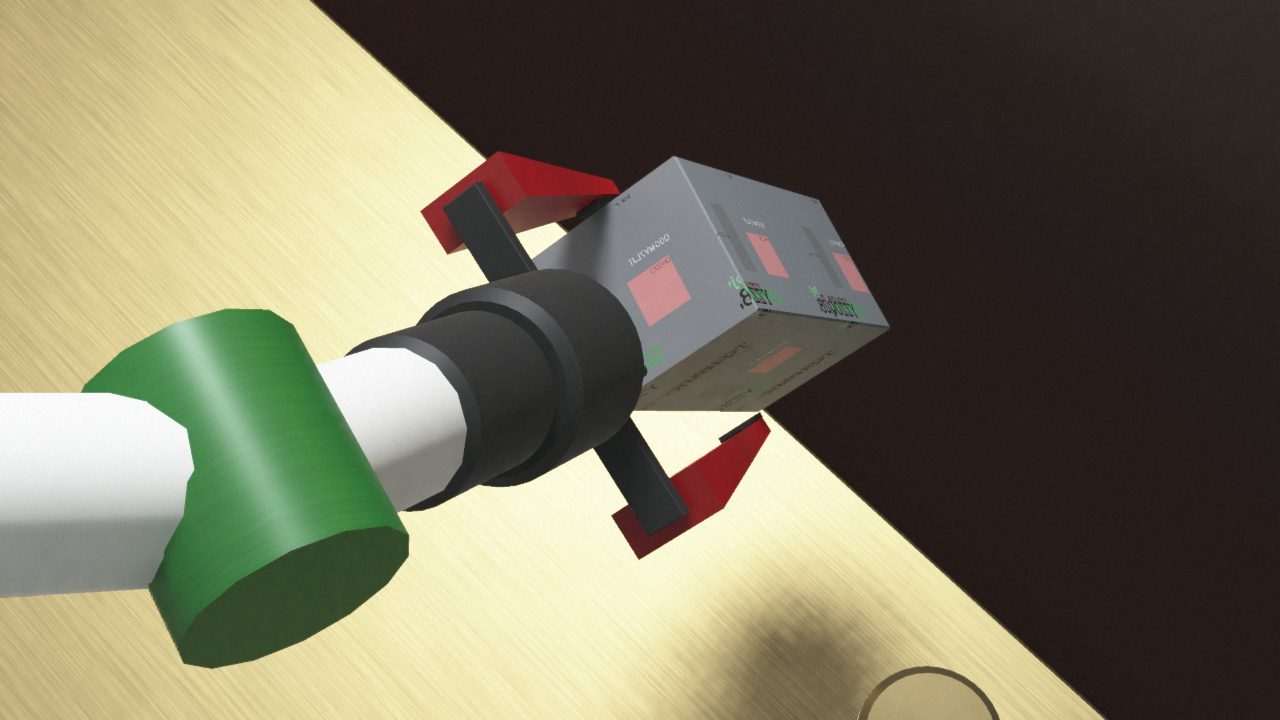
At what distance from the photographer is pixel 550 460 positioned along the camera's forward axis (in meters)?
0.490

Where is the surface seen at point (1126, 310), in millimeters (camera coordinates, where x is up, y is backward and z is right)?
(29, -974, 281)

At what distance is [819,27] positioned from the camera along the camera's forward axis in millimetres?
1016

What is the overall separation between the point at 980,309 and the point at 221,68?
0.517 meters

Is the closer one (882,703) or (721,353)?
(721,353)

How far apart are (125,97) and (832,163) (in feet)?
1.513

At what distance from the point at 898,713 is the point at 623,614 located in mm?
196

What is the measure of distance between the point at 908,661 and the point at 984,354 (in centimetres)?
34.3

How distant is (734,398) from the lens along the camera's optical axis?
2.339 ft

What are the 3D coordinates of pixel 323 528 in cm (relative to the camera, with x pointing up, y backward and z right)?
(-3.5, -35.0, -6.6)

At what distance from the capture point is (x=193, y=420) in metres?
0.357

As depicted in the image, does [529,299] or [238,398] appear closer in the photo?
[238,398]

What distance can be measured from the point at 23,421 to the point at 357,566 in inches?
3.03

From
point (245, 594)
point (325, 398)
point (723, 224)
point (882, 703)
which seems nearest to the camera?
point (245, 594)

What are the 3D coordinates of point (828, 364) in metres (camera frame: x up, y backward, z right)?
(-0.002, -0.737, 0.083)

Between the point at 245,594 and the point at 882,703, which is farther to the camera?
the point at 882,703

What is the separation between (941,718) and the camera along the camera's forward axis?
755 millimetres

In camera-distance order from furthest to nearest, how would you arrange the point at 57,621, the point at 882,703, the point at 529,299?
the point at 57,621, the point at 882,703, the point at 529,299

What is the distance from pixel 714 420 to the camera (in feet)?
3.103

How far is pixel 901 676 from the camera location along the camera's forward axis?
30.08 inches

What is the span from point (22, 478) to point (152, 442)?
0.091 feet

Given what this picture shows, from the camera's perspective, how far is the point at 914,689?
29.94 inches

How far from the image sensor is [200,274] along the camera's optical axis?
3.281 ft
